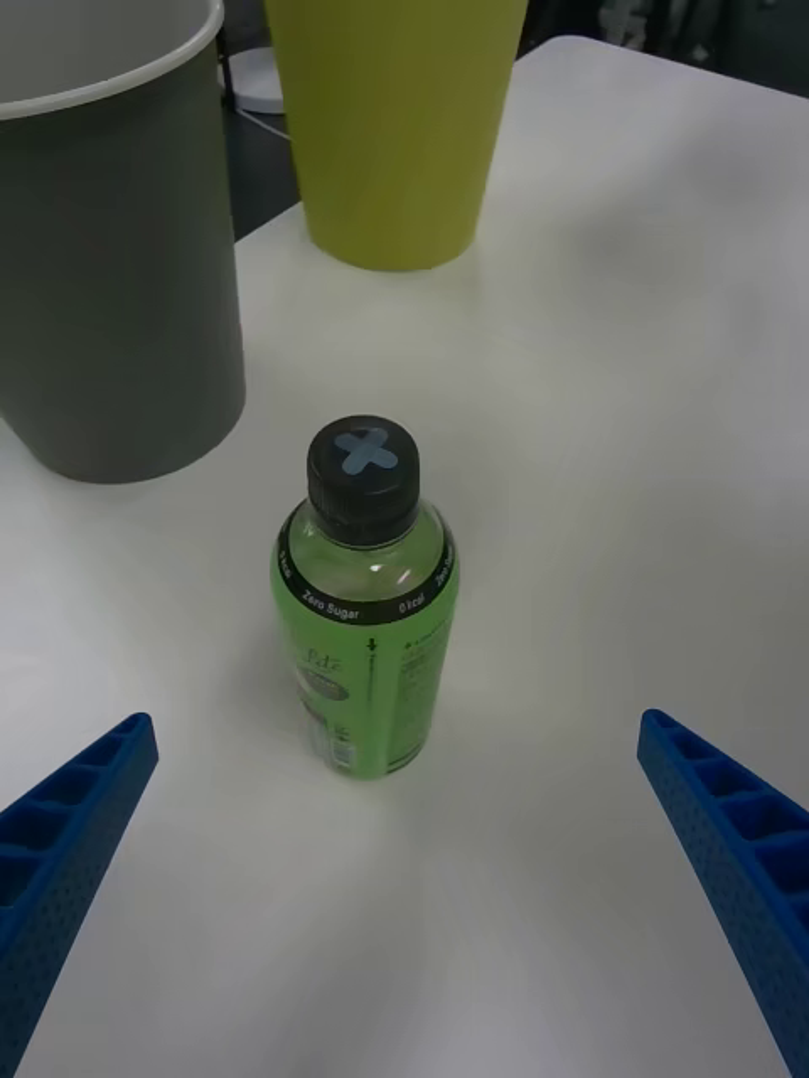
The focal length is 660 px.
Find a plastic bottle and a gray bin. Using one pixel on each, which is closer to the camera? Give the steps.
Plastic bottle: at (361, 640), depth ≈ 20.0 cm
Gray bin: at (110, 272), depth ≈ 31.1 cm
Comparison: 20.0 < 31.1
Answer: plastic bottle
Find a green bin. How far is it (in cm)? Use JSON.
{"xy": [396, 118], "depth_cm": 46.0}
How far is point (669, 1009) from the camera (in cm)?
27.9
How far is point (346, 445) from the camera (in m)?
0.175
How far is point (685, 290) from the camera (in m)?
0.570
